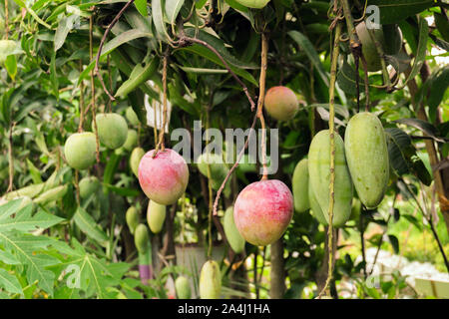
Set the gripper width for the elongated green mango at (367, 158): how wide is it?
[A] 11.4 cm
[B] 6.0 cm
[C] 3.2 cm
B
What would you say the width of the tree trunk at (277, 271) is?
[A] 3.7 cm
[B] 1.8 cm
A
Distance, the thin fruit stalk at (332, 149) to the pink blushed mango at (263, 211)?
[A] 64.7 cm
[B] 13.4 cm
[C] 29.5 cm
B
Okay, and how long is the small green fruit at (300, 186)?
[A] 5.8 cm
[B] 3.6 cm
[C] 15.3 cm
[D] 9.5 cm
D
Find the real distance, not the image one, between the small green fruit at (300, 186) and the tree trunk at (277, 271).
[A] 37.7 cm
[B] 18.4 cm
[C] 157.1 cm
[D] 76.9 cm
D
Which sits in front relative to the camera, the small green fruit at (300, 186) or the tree trunk at (277, 271)?
[A] the tree trunk
[B] the small green fruit
B
Which is closest to the camera between the elongated green mango at (367, 158) and the green leaf at (310, 53)?
[A] the elongated green mango
[B] the green leaf
A
Would you mind estimating how wide the pink blushed mango at (263, 211) is?
[A] 14.6 cm
[B] 8.4 cm
B
